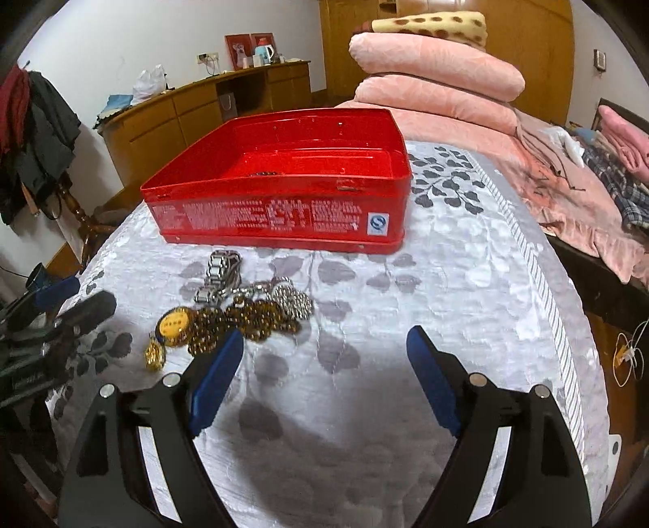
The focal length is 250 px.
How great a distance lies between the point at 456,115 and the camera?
2.204ft

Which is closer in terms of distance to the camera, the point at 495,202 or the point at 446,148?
the point at 495,202

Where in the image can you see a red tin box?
[284,211]

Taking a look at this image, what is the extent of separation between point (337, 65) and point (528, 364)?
4.202 meters

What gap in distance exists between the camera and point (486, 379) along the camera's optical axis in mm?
68

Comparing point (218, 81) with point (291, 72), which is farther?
point (291, 72)

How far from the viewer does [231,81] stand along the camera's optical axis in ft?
5.092

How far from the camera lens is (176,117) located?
1.178 metres

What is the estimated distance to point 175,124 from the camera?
118.8 centimetres

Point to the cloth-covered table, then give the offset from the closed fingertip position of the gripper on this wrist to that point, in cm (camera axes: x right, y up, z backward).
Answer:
(467, 305), offset (10.0, 0.9, -2.7)

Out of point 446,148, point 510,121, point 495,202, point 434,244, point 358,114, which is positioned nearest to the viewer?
point 434,244

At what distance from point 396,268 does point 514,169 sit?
66.2 centimetres

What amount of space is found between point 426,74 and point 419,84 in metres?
0.052

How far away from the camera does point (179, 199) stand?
184 mm

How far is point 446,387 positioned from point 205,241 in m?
0.223

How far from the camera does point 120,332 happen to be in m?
0.155

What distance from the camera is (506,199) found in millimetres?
246

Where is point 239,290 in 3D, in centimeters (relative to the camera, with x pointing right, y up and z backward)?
(-6.4, -1.7, -17.7)

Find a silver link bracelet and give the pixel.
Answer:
[221,274]

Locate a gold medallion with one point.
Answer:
(175, 327)

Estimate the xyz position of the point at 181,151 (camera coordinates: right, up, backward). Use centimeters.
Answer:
(-95.9, 76.5, -132.7)
